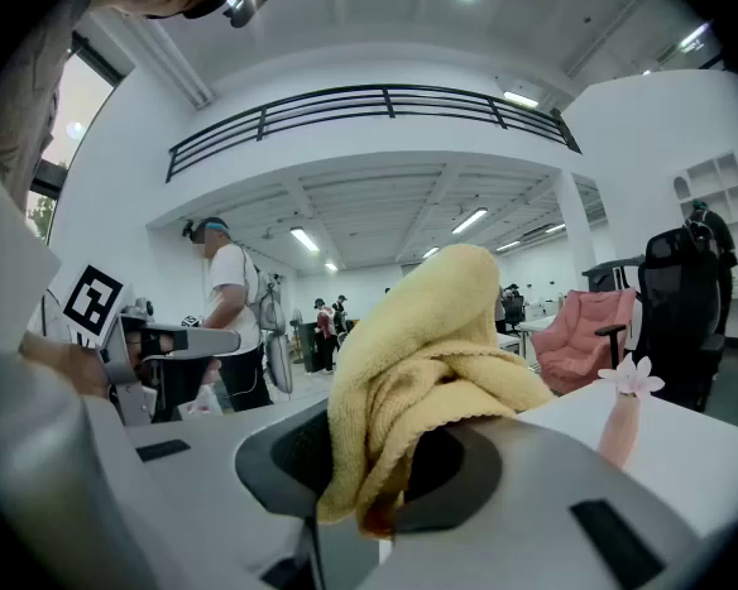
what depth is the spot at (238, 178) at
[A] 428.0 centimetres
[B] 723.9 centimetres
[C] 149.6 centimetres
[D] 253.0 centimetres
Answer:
[C]
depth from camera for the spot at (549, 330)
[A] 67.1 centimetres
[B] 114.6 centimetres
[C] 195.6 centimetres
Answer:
[B]
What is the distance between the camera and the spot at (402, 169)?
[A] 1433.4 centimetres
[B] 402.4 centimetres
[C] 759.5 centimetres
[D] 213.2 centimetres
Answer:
[D]
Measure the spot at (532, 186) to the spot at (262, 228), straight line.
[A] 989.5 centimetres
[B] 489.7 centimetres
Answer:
[B]
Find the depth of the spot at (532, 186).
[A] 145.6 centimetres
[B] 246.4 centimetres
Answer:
[B]
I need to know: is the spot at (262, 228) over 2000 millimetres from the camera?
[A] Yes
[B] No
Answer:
[A]
